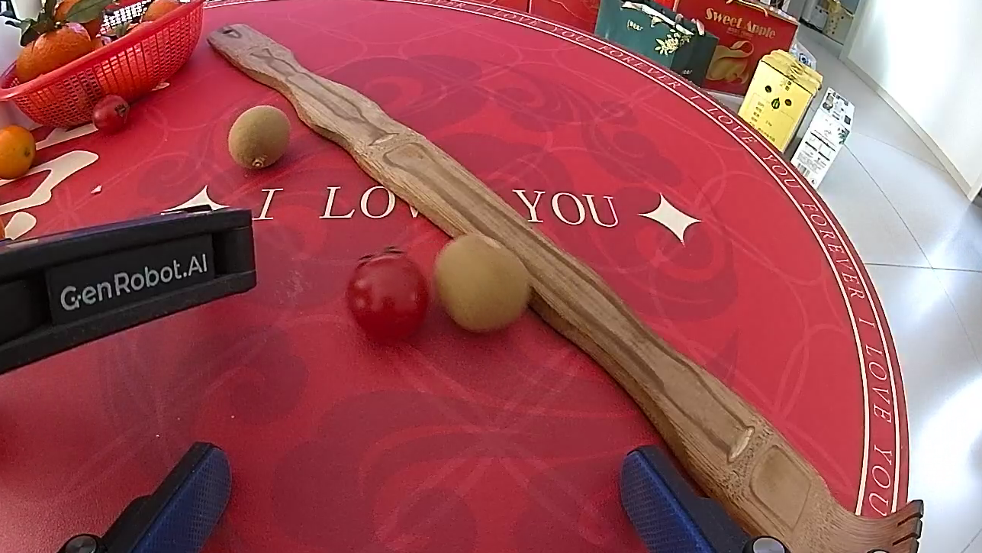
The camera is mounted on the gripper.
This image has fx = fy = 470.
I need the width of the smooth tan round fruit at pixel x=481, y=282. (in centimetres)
2.4
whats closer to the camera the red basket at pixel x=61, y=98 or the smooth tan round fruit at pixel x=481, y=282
smooth tan round fruit
